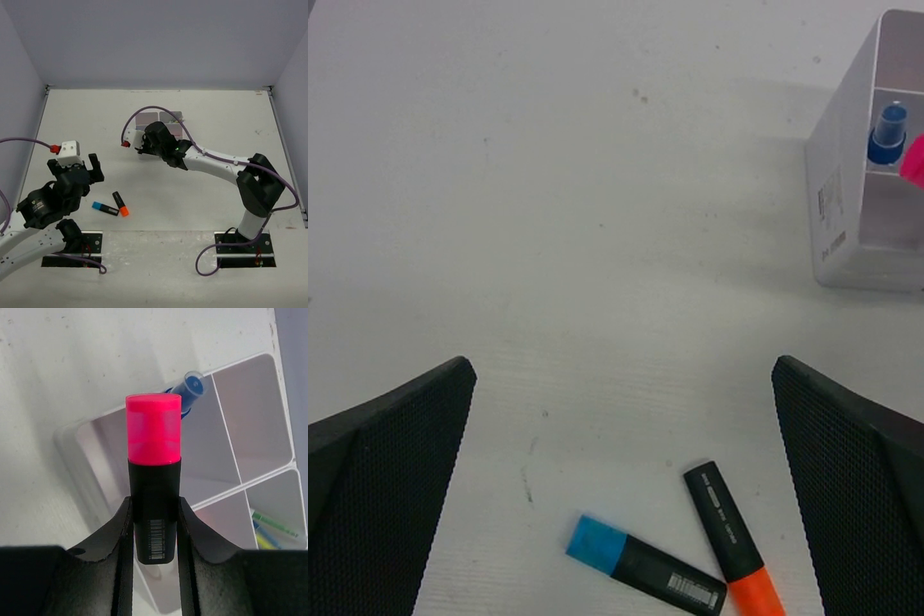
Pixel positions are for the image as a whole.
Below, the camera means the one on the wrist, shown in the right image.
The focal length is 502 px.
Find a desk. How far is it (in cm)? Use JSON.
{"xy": [547, 193], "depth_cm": 40.7}
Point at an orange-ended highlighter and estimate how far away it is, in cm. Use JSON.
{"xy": [732, 539], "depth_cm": 32.2}
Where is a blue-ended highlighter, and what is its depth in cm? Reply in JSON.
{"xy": [644, 564], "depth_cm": 31.2}
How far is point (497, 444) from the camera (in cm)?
34.2
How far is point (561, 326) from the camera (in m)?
0.37
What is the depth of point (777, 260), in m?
0.41
